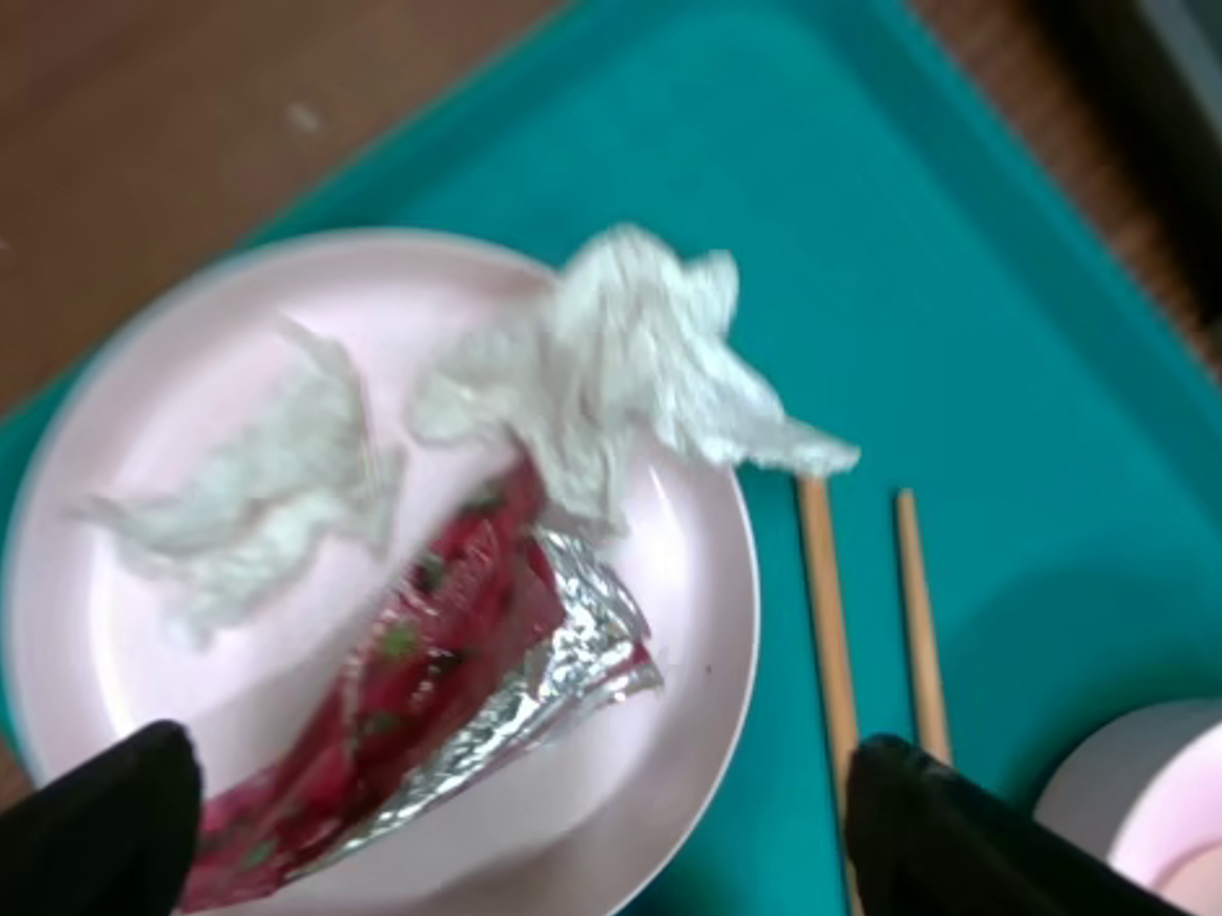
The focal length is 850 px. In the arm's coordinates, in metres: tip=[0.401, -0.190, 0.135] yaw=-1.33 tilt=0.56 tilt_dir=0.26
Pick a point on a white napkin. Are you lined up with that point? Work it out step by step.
White napkin: pixel (608, 364)
Where the gripper would land: (528, 661)
Gap right in the picture: about 0.018 m
Gap up in the picture: about 0.068 m
Picture right, in the arm's axes = (cos(yaw), sin(yaw)) = (cos(-1.33), sin(-1.33)) = (0.238, -0.971)
Picture up, in the arm's axes = (-sin(yaw), cos(yaw)) = (0.971, 0.238)
Move = gap right * picture right + gap up * picture up = 0.018 * (0.238, -0.971) + 0.068 * (0.971, 0.238) = (0.070, -0.001) m
Target = tip + move = (0.401, -0.190) + (0.070, -0.001) = (0.471, -0.191) m
Length of the move = sqrt(0.070^2 + (-0.001)^2) = 0.070 m
Lined up (within 0.02 m)? 0.070 >= 0.02, so no
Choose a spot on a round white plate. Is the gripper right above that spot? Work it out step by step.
Round white plate: pixel (538, 852)
Where the gripper would land: (528, 661)
Gap right in the picture: about 0.002 m
Gap up in the picture: about -0.053 m
Picture right, in the arm's axes = (cos(yaw), sin(yaw)) = (cos(-1.33), sin(-1.33)) = (0.238, -0.971)
Picture up, in the arm's axes = (-sin(yaw), cos(yaw)) = (0.971, 0.238)
Move = gap right * picture right + gap up * picture up = 0.002 * (0.238, -0.971) + (-0.053) * (0.971, 0.238) = (-0.051, -0.015) m
Target = tip + move = (0.401, -0.190) + (-0.051, -0.015) = (0.350, -0.205) m
Length of the move = sqrt((-0.051)^2 + (-0.015)^2) = 0.053 m
Lined up (within 0.02 m)? 0.053 >= 0.02, so no
